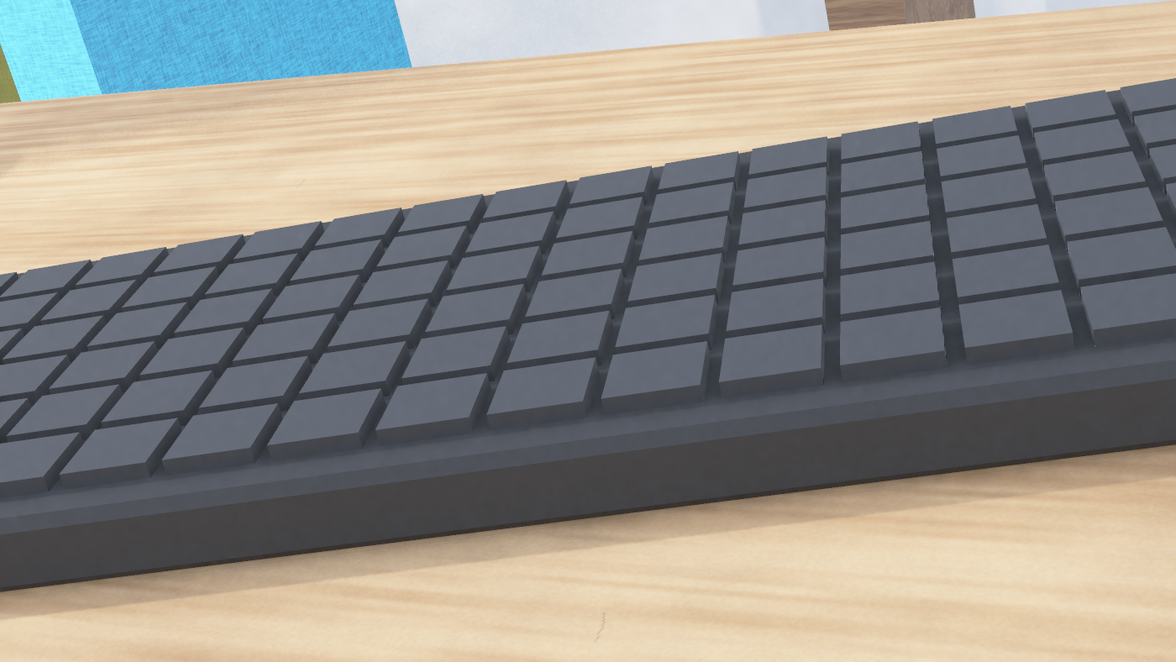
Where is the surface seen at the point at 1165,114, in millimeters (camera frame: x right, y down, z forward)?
(111, -42, 339)

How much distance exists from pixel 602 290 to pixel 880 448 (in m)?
0.073

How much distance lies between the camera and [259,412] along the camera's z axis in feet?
1.000

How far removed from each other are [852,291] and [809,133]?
0.461ft

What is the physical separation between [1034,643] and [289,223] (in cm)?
27.6

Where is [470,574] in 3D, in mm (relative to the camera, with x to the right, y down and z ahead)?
(-18, 38, 273)

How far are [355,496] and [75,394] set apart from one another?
79 millimetres

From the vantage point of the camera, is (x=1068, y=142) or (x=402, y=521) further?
(x=1068, y=142)

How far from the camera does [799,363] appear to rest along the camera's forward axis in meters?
0.275

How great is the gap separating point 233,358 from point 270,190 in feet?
0.518

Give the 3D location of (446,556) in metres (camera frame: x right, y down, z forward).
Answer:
(-0.022, 0.036, 0.279)

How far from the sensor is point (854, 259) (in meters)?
0.308

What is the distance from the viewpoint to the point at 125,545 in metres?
0.292

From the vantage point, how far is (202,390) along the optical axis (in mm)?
322

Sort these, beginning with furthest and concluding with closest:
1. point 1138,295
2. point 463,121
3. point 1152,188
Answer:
1. point 463,121
2. point 1152,188
3. point 1138,295

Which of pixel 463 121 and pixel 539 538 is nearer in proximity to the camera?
pixel 539 538

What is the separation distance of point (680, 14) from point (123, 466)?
2.866 meters

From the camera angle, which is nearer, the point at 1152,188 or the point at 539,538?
the point at 539,538

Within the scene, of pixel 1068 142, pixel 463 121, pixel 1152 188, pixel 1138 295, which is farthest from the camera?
pixel 463 121

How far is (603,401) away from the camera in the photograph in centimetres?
28.0

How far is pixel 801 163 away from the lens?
1.180 feet

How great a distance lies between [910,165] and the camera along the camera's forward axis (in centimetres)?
34.5

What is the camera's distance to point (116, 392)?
1.082ft
